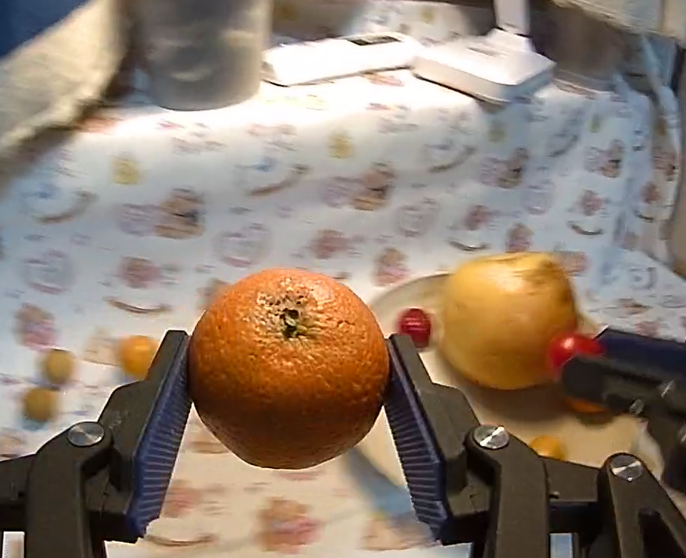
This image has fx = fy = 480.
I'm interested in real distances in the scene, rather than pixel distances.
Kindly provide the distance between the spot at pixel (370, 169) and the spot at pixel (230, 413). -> I'd say 24.0 cm.
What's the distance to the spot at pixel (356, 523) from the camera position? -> Around 22.2 cm.
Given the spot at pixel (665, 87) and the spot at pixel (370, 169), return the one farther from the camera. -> Probably the spot at pixel (665, 87).
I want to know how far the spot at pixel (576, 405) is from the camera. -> Somewhere near 26.7 cm.
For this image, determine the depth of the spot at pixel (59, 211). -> Approximately 24.2 cm.
